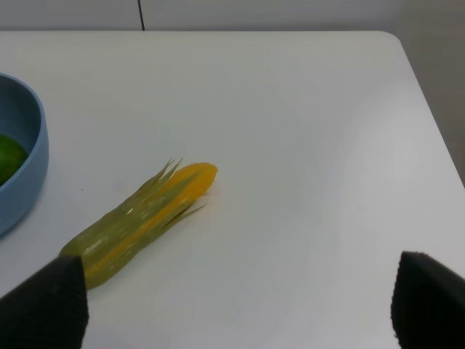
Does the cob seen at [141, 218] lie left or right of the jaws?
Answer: Left.
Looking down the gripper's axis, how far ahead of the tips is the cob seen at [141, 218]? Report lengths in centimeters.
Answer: 27.0cm.
